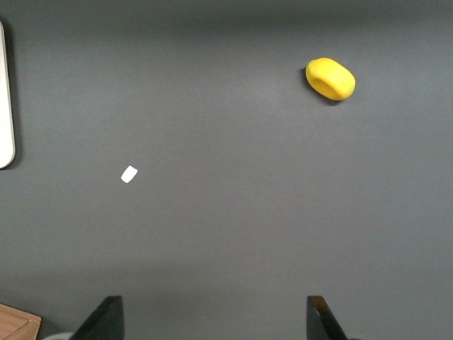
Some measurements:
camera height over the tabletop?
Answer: 55.3 cm
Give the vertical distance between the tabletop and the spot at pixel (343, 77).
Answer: 3.8 cm
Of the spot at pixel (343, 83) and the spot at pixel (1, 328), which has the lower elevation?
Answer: The spot at pixel (343, 83)
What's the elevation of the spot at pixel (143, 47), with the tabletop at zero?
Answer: 0.0 cm
